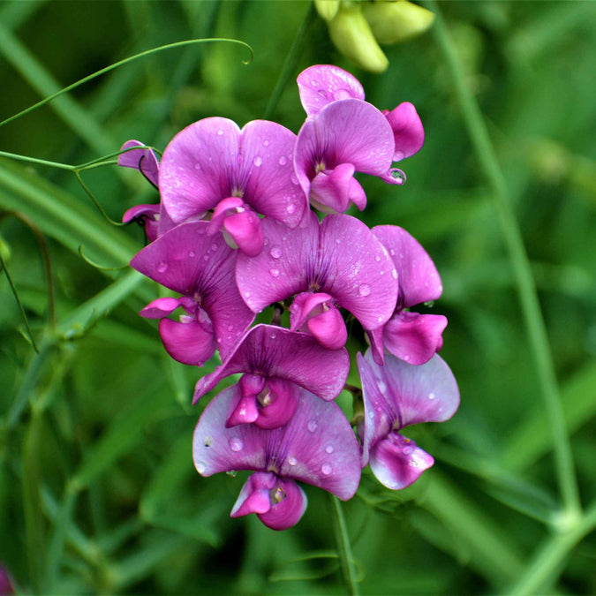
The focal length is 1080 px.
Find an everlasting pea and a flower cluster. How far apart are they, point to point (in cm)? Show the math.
Everlasting pea: pixel (279, 456), depth ≈ 15.9 cm
Flower cluster: pixel (310, 288), depth ≈ 15.5 cm
Difference across the image ≈ 2.5 cm
Depth difference = 15.9 - 15.5 = 0.4 cm
Straight-line distance = √(difference across the image² + depth difference²) = √(2.5² + 0.4²) = 2.5 cm
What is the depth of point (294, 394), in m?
0.156
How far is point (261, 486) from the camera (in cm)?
15.7
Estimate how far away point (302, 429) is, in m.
0.157
